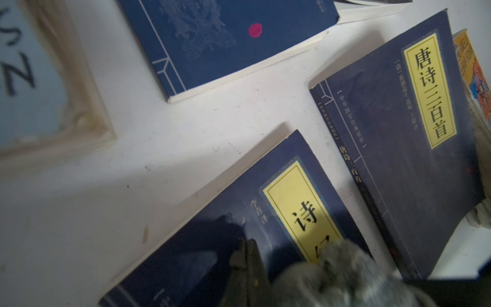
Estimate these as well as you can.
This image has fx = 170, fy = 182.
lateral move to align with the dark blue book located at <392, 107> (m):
right: 0.130
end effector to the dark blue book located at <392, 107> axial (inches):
3.5
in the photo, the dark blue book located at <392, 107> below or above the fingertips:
above
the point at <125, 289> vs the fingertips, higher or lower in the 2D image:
lower
